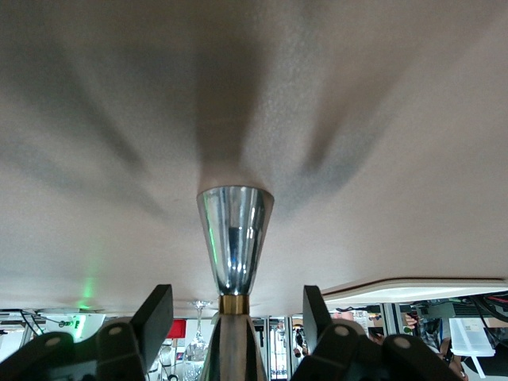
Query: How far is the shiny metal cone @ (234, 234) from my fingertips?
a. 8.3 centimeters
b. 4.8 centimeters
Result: b
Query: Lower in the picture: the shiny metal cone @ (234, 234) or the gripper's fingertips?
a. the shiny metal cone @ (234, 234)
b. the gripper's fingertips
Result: b
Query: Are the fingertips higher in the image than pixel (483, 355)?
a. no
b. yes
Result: b
